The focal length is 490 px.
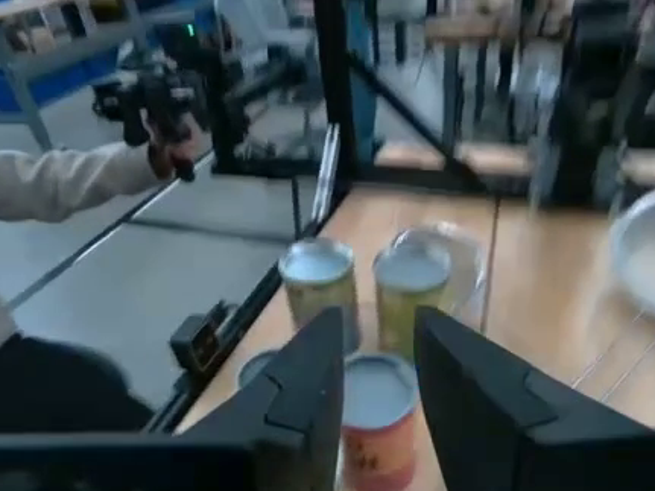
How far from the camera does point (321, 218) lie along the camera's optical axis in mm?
785

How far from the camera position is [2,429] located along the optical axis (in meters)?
0.635

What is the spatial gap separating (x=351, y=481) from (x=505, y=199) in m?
0.556

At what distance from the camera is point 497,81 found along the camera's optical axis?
2.886 metres

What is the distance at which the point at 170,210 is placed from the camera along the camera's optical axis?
8.904 ft

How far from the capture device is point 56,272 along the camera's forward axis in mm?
2199

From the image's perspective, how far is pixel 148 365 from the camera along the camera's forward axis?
5.685 ft

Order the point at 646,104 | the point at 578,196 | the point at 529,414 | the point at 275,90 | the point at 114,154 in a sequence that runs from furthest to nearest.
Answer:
1. the point at 275,90
2. the point at 114,154
3. the point at 578,196
4. the point at 646,104
5. the point at 529,414

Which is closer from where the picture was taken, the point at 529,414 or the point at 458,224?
the point at 529,414

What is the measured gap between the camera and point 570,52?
52.6cm

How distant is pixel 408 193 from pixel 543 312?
0.337 metres

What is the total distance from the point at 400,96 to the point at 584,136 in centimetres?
31.8

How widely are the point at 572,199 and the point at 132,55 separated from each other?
0.714 meters

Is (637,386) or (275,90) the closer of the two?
(637,386)

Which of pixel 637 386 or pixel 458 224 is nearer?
pixel 637 386

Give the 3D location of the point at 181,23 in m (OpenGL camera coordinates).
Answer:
(-0.228, 0.348, -0.777)

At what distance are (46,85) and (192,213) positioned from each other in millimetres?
1648

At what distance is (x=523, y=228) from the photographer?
698mm

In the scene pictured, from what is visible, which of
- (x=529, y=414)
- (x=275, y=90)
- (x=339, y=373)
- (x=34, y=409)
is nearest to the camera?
(x=529, y=414)

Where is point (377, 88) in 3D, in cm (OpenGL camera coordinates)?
(7.8, 24.3, -76.4)

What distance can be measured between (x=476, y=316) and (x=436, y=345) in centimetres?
49.9

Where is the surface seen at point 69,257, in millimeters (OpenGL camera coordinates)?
(-1241, -58, -2388)

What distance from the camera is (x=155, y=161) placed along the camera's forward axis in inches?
32.85
